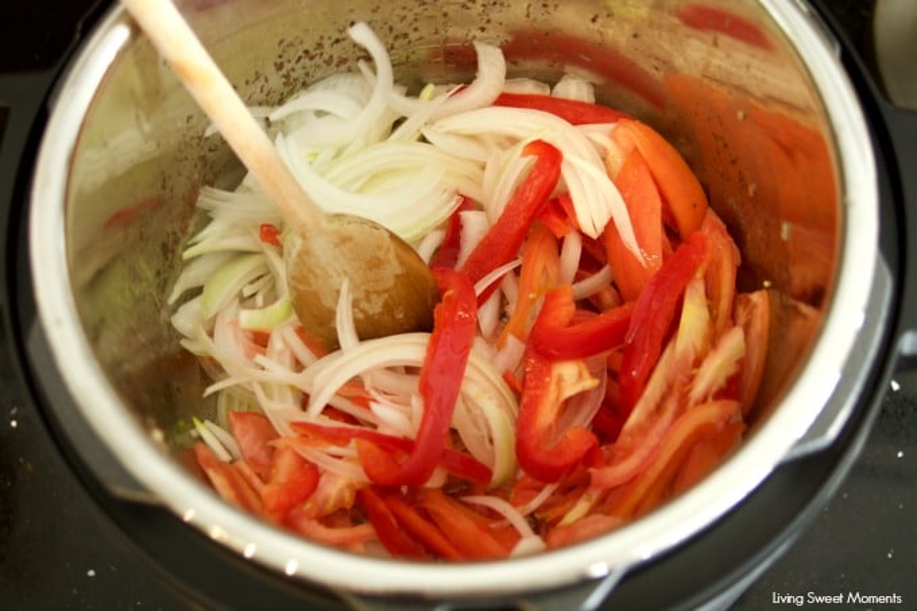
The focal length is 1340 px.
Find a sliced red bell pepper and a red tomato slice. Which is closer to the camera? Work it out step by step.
Sliced red bell pepper: at (436, 381), depth: about 40.1 cm
Red tomato slice: at (668, 174), depth: about 44.5 cm
Compare the depths: 40.1 < 44.5
Answer: sliced red bell pepper
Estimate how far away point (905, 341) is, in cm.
35.7
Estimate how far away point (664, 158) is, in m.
0.447
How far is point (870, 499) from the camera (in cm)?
44.2
